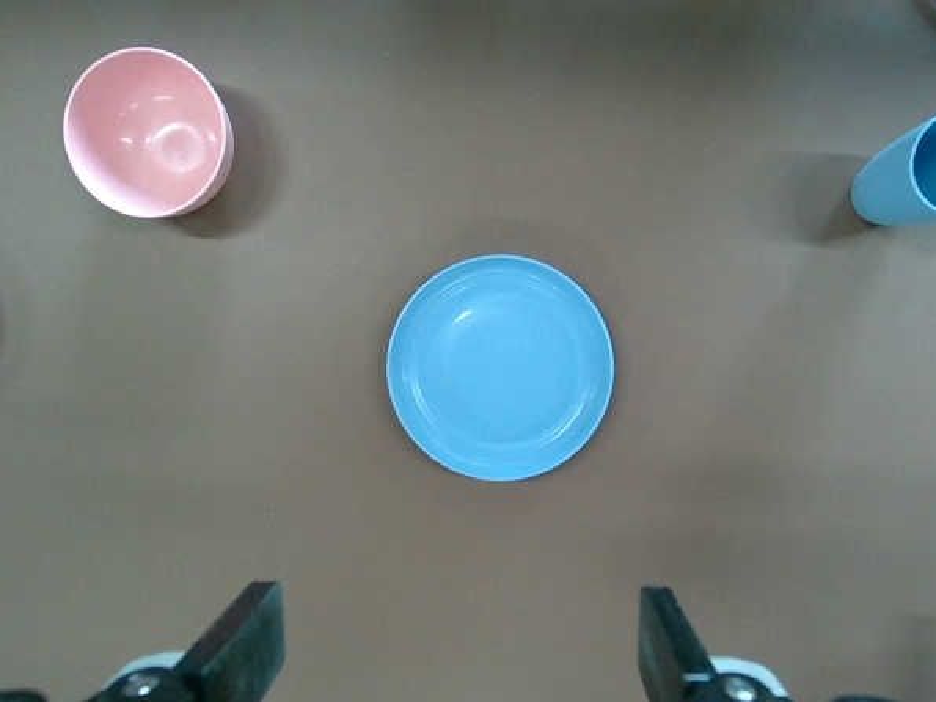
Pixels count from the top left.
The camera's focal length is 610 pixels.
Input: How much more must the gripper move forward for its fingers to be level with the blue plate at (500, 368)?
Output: To be level with the blue plate at (500, 368), the gripper must still advance 0.397 m.
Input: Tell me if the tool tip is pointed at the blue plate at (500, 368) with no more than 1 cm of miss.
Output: No
